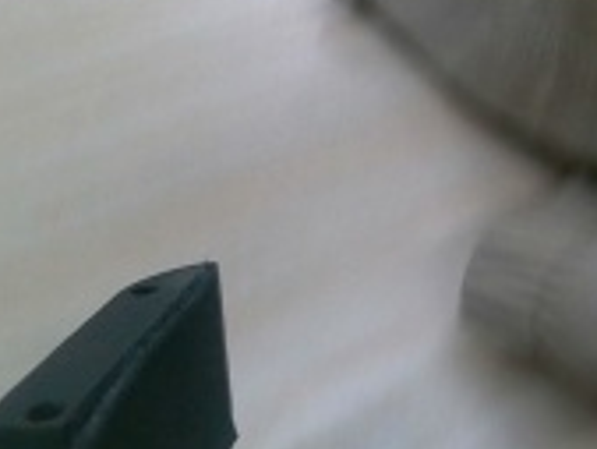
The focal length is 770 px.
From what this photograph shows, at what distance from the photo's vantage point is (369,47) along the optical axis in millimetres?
181

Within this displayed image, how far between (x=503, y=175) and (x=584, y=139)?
0.019 meters

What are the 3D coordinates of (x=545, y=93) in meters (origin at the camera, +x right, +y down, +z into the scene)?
(0.052, -0.028, 0.156)

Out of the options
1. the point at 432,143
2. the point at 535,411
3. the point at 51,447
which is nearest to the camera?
the point at 51,447

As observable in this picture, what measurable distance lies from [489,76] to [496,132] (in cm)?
1.2

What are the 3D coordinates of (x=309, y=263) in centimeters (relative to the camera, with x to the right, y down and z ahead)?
(0.3, 0.8, 15.4)

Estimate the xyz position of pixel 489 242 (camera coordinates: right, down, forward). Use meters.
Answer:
(0.037, 0.003, 0.144)

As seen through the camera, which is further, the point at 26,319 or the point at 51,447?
the point at 26,319

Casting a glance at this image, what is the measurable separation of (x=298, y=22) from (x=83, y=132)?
0.055m

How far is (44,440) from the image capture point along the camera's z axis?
6.7 centimetres

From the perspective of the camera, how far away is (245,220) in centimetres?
16.0

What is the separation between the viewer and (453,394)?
13.8cm

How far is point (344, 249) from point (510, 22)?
0.060m

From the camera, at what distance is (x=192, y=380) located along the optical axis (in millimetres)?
91

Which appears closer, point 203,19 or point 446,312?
point 446,312

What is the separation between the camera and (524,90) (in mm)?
159

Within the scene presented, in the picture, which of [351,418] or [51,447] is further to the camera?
[351,418]

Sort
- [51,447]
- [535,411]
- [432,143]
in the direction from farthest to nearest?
[432,143] > [535,411] > [51,447]

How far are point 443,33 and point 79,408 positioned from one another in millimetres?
130

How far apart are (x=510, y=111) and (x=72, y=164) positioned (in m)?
0.093

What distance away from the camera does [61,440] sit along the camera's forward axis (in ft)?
0.219

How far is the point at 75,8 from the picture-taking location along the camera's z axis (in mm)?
194

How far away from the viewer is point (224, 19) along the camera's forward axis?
19.0 centimetres
